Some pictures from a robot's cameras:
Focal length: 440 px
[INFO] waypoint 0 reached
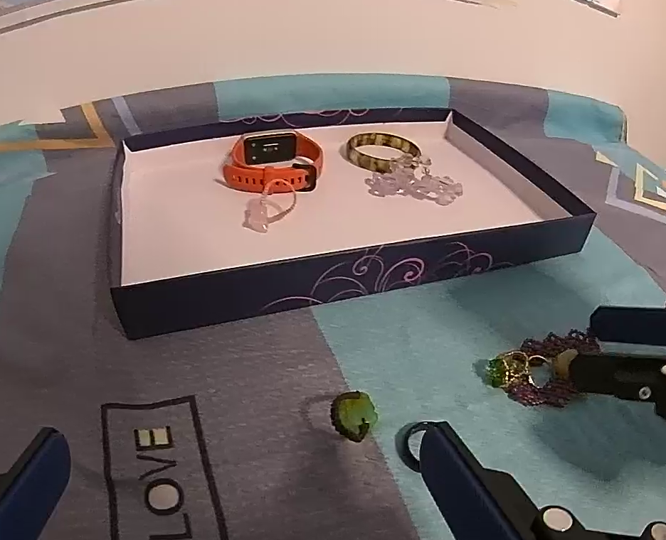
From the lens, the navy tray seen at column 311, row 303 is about 21.0 cm away.
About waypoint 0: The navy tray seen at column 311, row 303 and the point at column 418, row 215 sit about 11.4 cm from each other.
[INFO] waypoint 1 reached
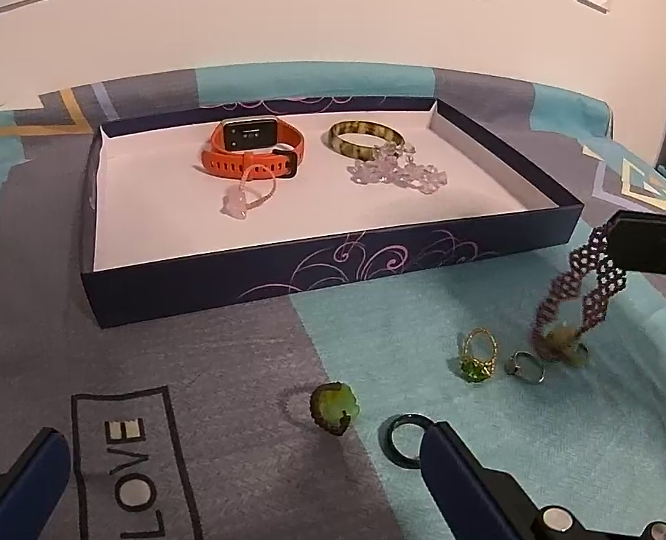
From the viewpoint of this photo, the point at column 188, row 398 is 15.3 cm away.
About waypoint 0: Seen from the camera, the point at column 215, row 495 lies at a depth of 13.3 cm.
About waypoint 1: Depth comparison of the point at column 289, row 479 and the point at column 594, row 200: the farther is the point at column 594, row 200.
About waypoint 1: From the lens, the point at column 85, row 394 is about 14.5 cm away.
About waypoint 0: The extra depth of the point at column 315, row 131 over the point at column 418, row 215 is 6.6 cm.
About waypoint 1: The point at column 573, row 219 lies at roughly 26.1 cm from the camera.
